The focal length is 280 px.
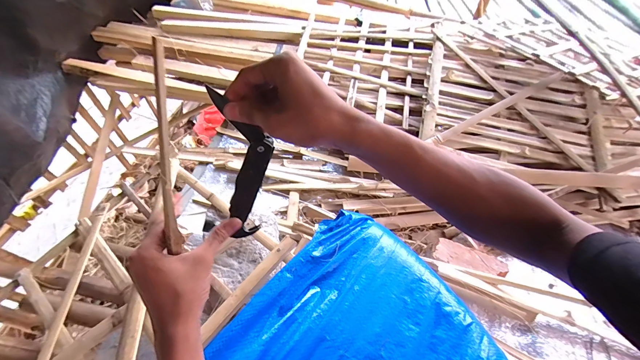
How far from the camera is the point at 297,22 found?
3.307ft

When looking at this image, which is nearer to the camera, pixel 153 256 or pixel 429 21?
pixel 153 256

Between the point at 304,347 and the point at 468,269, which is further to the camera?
the point at 468,269

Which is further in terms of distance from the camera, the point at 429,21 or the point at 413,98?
the point at 429,21

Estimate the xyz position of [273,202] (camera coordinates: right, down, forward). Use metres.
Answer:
(-0.126, 0.062, 0.767)

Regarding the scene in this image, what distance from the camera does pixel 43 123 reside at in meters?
0.777

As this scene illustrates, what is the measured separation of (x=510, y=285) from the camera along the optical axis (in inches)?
22.64

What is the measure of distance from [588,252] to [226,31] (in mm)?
1153

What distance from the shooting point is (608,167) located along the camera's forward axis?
27.79 inches

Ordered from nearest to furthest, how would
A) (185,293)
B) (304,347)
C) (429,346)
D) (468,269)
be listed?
(185,293)
(304,347)
(429,346)
(468,269)

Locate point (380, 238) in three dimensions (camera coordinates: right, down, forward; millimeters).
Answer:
(110, 107, 514)

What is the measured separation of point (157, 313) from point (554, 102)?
105.6cm

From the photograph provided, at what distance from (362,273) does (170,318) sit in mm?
280

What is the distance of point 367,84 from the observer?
86.0 cm

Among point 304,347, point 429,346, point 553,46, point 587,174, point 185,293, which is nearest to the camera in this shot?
point 185,293

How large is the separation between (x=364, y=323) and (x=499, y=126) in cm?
67.3

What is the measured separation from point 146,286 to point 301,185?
0.545 m

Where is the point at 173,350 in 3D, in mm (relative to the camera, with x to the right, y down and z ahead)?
(-138, 160, 266)

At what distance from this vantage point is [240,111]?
28.5 centimetres

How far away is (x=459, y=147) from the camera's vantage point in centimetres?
76.2

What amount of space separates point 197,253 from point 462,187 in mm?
289

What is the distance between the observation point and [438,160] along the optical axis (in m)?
0.274

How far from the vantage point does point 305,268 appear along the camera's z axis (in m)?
0.457
